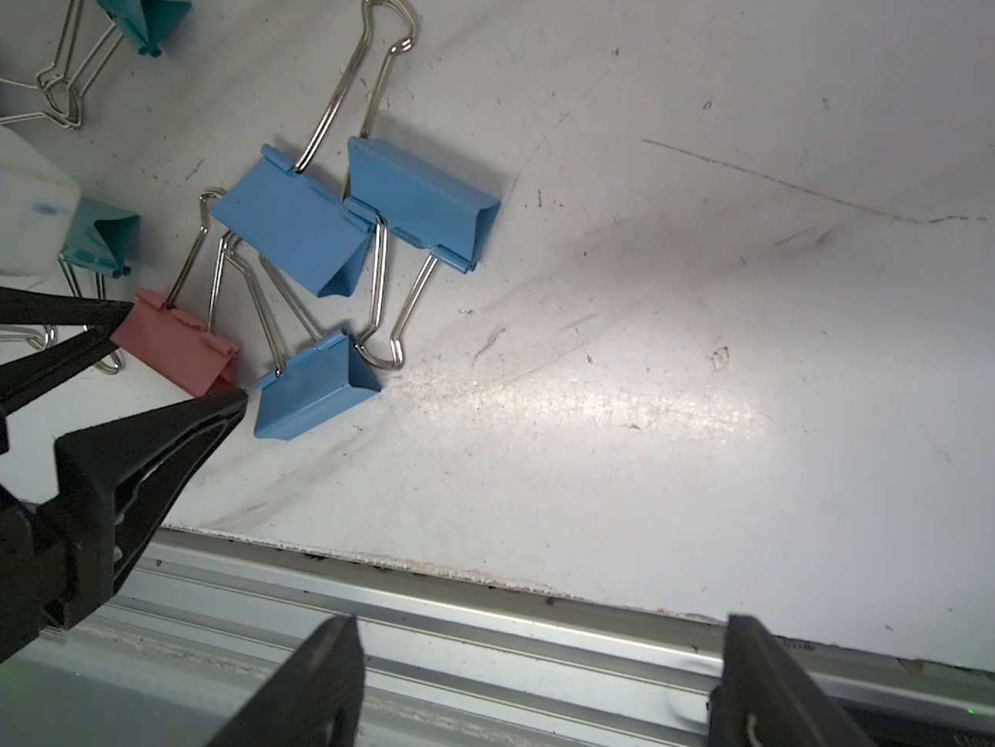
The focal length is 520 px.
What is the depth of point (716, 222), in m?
0.164
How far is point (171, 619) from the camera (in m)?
0.294
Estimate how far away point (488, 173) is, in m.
0.179
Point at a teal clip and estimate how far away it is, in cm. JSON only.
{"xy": [101, 228], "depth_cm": 21.9}
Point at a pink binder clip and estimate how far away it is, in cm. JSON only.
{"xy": [168, 338], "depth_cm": 22.5}
